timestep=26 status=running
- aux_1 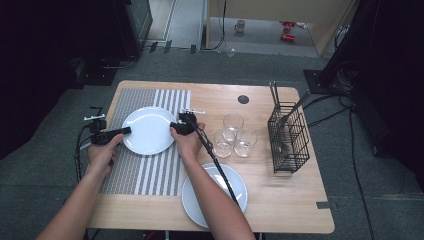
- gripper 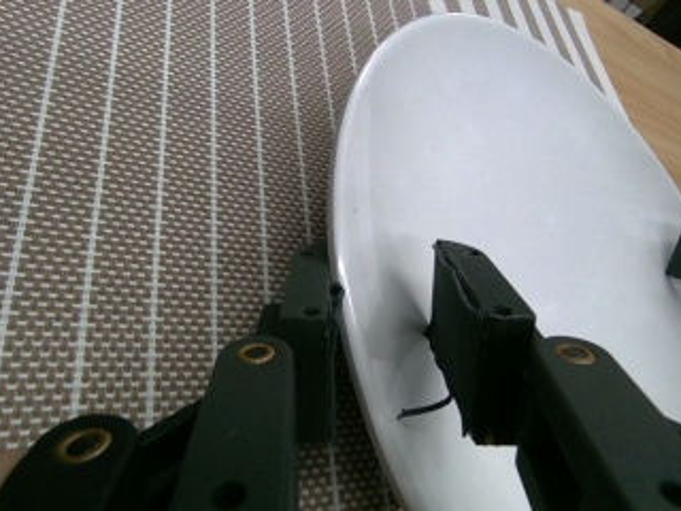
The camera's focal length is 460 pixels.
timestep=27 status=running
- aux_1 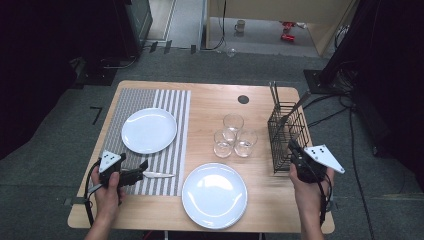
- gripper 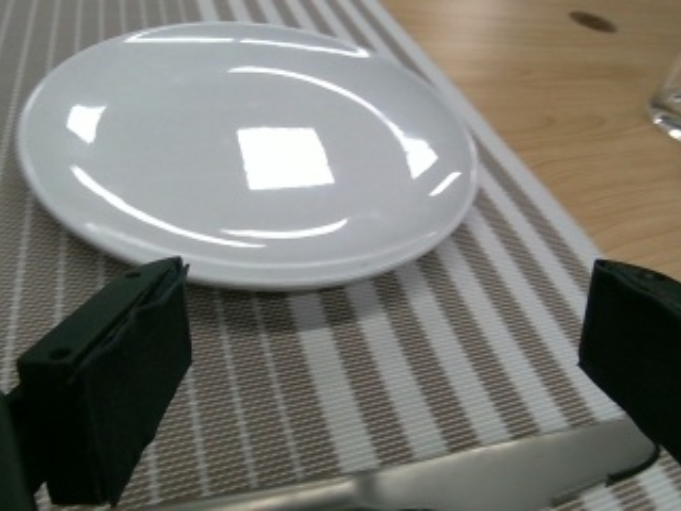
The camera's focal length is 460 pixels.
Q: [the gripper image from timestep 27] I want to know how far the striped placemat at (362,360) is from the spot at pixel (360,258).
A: Roughly 36 mm in a straight line.
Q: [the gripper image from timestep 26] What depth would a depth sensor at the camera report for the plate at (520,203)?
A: Around 168 mm.
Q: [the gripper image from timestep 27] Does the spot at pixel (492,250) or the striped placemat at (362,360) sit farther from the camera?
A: The spot at pixel (492,250) is more distant.
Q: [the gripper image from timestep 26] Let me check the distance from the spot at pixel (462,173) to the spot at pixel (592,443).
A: About 112 mm apart.
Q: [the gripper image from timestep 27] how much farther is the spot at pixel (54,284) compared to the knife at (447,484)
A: The spot at pixel (54,284) sits 24 mm further back.
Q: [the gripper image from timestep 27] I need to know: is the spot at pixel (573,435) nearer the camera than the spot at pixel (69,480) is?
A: No.
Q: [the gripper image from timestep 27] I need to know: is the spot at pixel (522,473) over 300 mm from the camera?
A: No.
